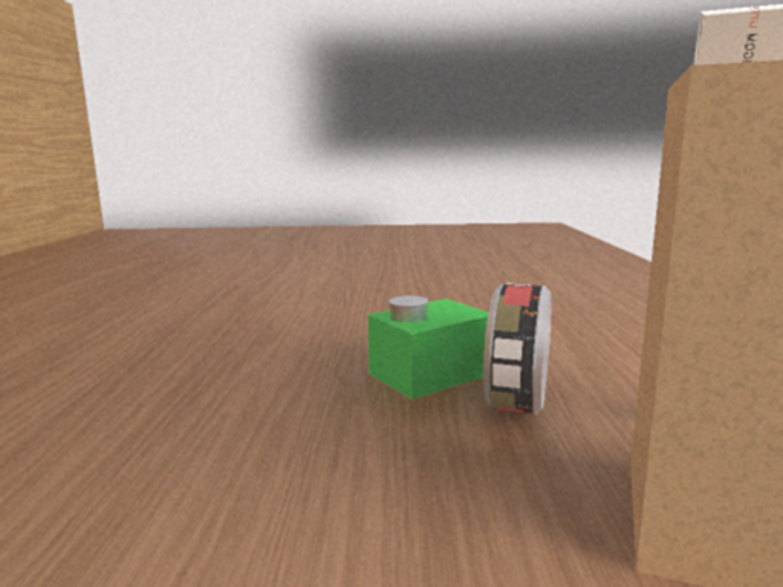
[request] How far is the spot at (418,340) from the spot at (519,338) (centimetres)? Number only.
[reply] 8
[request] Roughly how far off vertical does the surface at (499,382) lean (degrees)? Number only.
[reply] 13
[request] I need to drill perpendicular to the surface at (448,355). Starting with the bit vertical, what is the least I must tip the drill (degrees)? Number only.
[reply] 90
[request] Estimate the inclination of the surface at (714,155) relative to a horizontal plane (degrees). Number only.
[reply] 90
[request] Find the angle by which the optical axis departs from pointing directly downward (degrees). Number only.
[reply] 76
